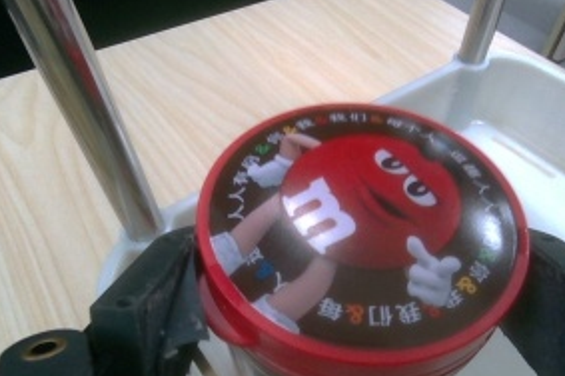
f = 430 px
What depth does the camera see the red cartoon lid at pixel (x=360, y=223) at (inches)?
Somewhere near 3.2 in.

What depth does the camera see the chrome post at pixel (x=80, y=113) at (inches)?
Somewhere near 3.9 in.

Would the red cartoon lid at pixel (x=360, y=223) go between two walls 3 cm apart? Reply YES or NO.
NO.

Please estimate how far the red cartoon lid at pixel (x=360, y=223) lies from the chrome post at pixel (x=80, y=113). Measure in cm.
I'd say 6.9 cm.

